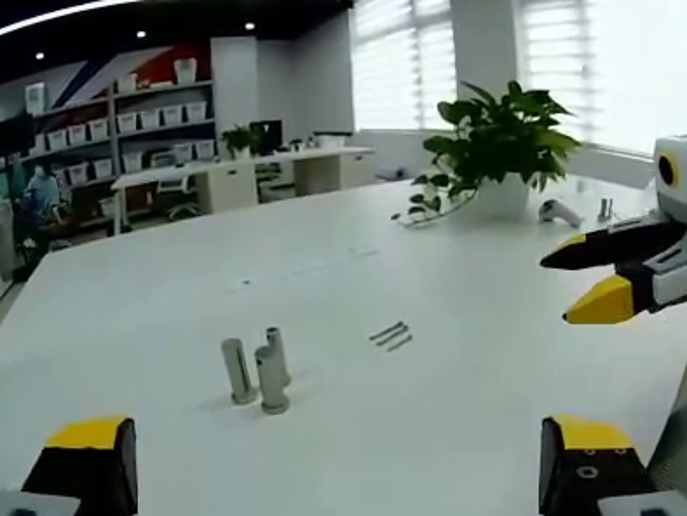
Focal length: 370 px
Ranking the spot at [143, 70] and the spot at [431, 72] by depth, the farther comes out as the spot at [143, 70].
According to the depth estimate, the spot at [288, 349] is 0.42 m from the camera.
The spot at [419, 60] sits 3.39 m from the camera.
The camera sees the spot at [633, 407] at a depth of 0.26 m.
